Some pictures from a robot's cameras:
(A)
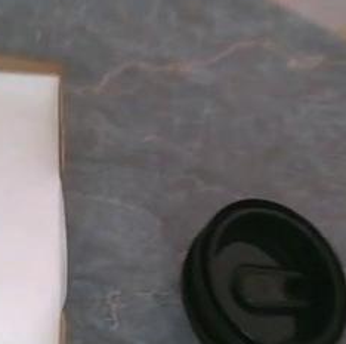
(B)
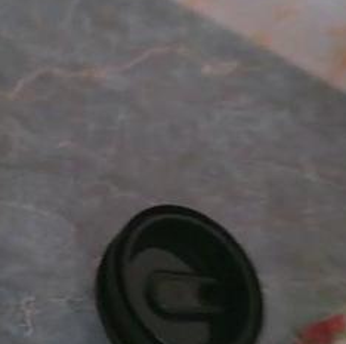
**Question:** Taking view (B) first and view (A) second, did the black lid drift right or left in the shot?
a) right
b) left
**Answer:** a)

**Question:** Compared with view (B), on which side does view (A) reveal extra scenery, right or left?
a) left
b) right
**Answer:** a)

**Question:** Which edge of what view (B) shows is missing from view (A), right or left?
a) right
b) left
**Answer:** a)

